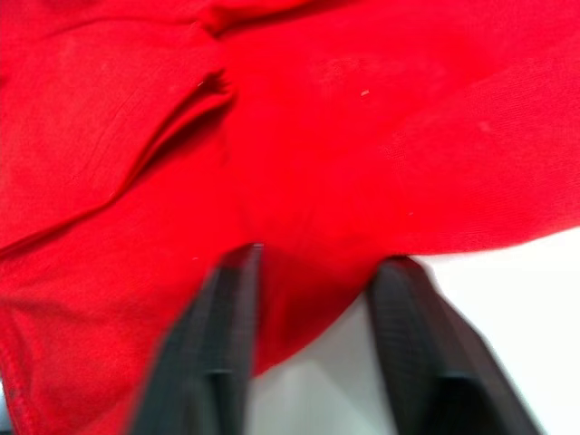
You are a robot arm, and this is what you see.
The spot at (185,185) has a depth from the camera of 109 millimeters.
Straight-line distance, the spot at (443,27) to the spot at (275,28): 55 millimeters.
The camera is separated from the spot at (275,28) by 123 millimeters.
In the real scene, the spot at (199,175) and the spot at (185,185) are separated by 5 millimeters, point to point.
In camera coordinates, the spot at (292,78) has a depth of 115 millimeters.
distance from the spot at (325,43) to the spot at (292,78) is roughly 17 millimeters
